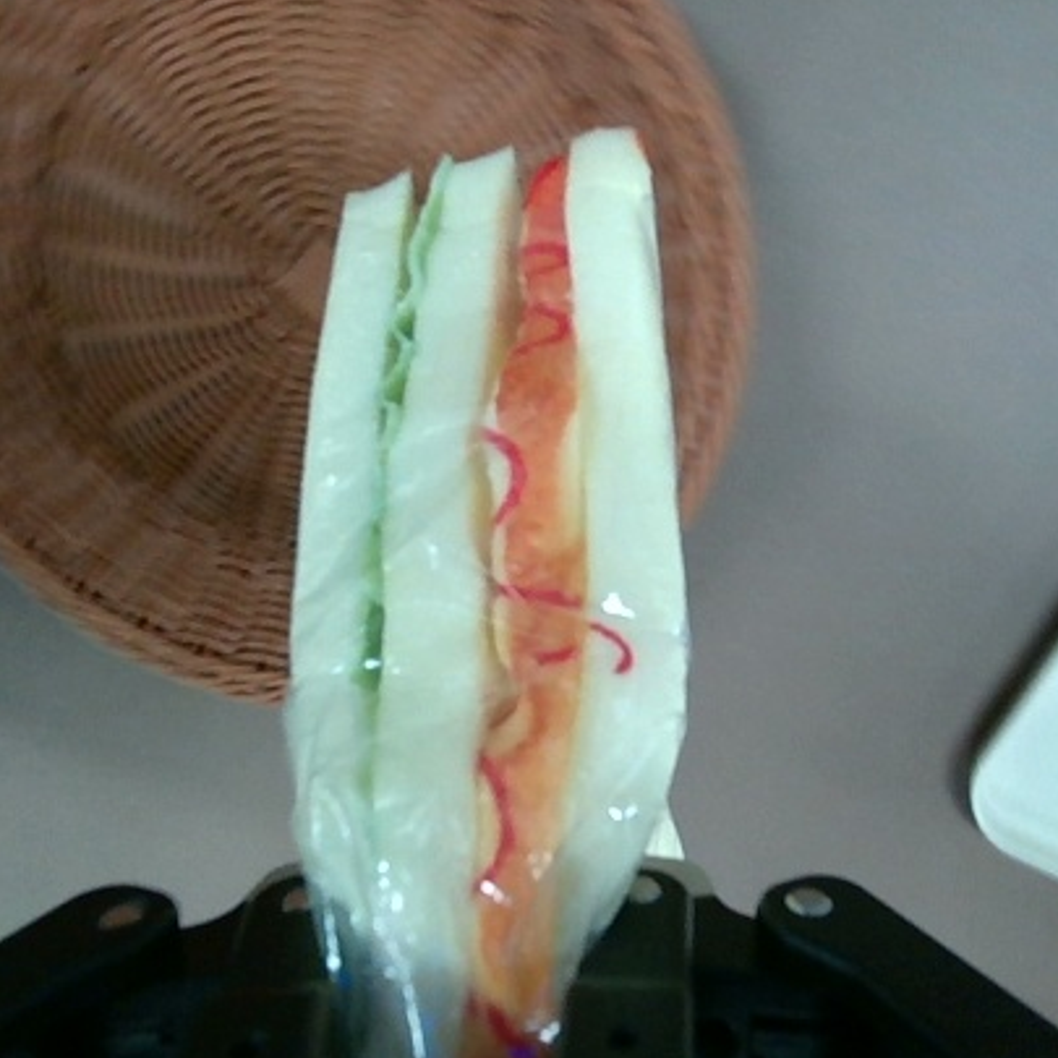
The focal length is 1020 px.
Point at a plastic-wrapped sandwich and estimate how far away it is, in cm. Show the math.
Position in the image: (484, 719)
Endpoints: (293, 611), (683, 611)
Size in pixels = 683 - 293 = 390 px
Real size ≈ 4.7 cm
Depth = focal length × real size / size in pixels = 1020 × 4.7 / 390 = 12.3 cm
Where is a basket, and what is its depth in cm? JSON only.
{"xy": [137, 66], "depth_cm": 34.2}
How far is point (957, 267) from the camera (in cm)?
36.1
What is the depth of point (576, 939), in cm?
10.5
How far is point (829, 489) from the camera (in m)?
0.389
